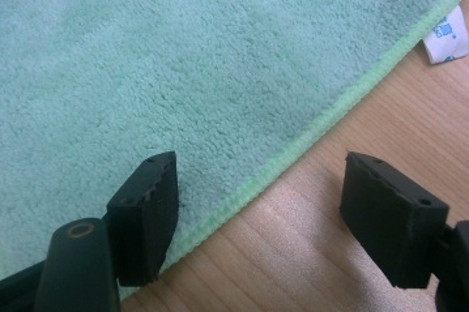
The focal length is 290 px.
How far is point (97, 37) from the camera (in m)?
0.145
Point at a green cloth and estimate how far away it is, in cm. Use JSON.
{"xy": [105, 82], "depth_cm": 13.8}
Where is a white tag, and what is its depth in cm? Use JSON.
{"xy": [447, 39], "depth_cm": 13.9}
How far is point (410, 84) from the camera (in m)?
0.134
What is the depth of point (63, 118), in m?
0.133
